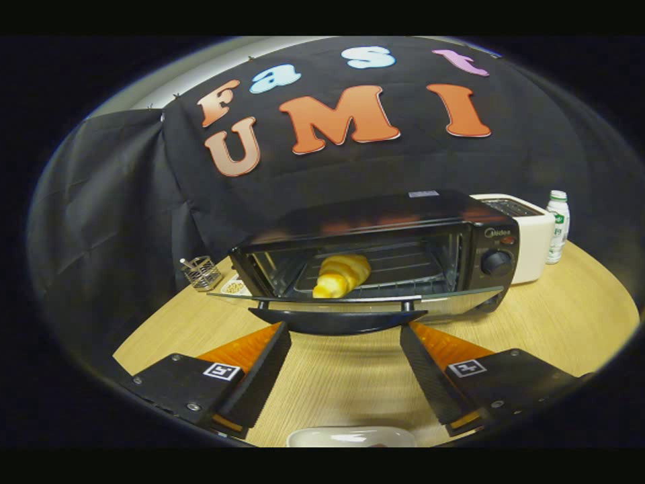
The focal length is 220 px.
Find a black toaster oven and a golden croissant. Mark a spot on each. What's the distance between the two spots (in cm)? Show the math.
Black toaster oven: at (480, 228), depth ≈ 19.7 cm
Golden croissant: at (341, 274), depth ≈ 32.0 cm
Gap in the image plane ≈ 16.1 cm
Depth gap = 32.0 - 19.7 = 12.3 cm
Straight-line distance = sqrt(gap in the image plane^2 + depth gap^2) = sqrt(16.1^2 + 12.3^2) = 20.3 cm
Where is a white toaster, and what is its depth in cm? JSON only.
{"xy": [531, 235], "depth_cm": 26.3}
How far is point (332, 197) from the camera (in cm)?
79.0
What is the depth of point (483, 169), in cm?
59.9
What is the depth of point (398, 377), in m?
0.235
